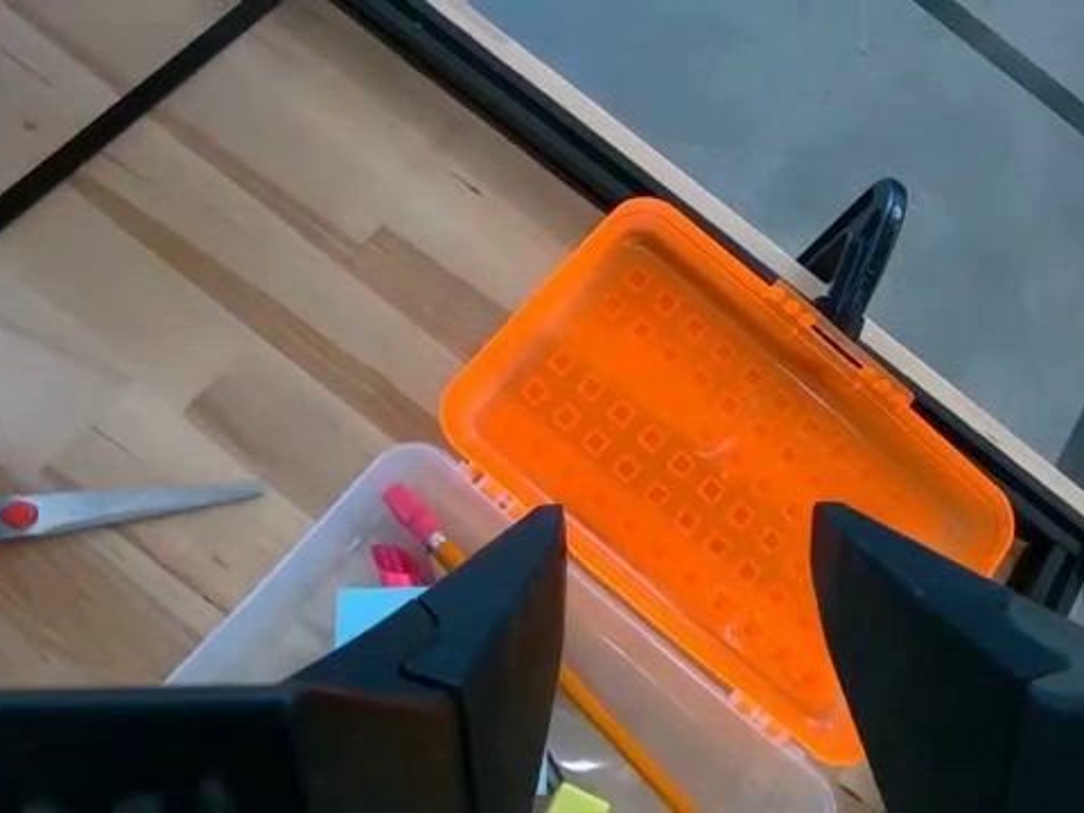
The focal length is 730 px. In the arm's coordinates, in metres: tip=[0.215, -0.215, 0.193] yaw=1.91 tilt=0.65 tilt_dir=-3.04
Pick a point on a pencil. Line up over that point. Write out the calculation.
Pencil: at (622, 728)
Going straight down, the gripper lands at: (574, 582)
Offset right in the image ≈ 0.021 m
Offset up in the image ≈ -0.057 m
Image right, in the arm's axes = (cos(yaw), sin(yaw)) = (cos(1.91), sin(1.91)) = (-0.333, 0.943)
Image up, in the arm's axes = (-sin(yaw), cos(yaw)) = (-0.943, -0.333)
Move = offset right × image right + offset up × image up = 0.021 × (-0.333, 0.943) + (-0.057) × (-0.943, -0.333) = (0.047, 0.039) m
Target = tip + move = (0.215, -0.215) + (0.047, 0.039) = (0.262, -0.176) m
Distance to move = √(0.047² + 0.039²) = 0.061 m
Lined up before moving (within 0.02 m)? 0.061 ≥ 0.02, so no
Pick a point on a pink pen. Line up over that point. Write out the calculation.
Pink pen: at (412, 531)
Going straight down, the gripper lands at: (574, 582)
Offset right in the image ≈ -0.065 m
Offset up in the image ≈ 0.019 m
Image right, in the arm's axes = (cos(yaw), sin(yaw)) = (cos(1.91), sin(1.91)) = (-0.333, 0.943)
Image up, in the arm's axes = (-sin(yaw), cos(yaw)) = (-0.943, -0.333)
Move = offset right × image right + offset up × image up = -0.065 × (-0.333, 0.943) + 0.019 × (-0.943, -0.333) = (0.004, -0.068) m
Target = tip + move = (0.215, -0.215) + (0.004, -0.068) = (0.219, -0.283) m
Distance to move = √(0.004² + (-0.068)²) = 0.068 m
Lined up before moving (within 0.02 m)? 0.068 ≥ 0.02, so no
